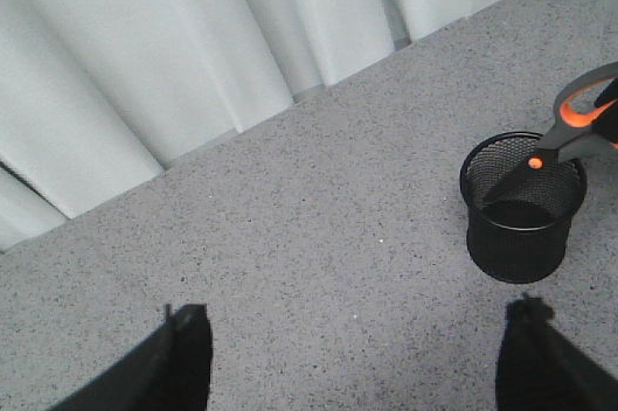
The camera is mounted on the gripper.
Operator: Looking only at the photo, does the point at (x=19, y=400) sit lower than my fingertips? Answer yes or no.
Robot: yes
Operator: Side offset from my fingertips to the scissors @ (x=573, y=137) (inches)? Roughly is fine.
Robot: right 6
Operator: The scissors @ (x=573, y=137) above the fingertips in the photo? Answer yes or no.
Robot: yes
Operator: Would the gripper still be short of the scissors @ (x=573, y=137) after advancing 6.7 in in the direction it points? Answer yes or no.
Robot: yes
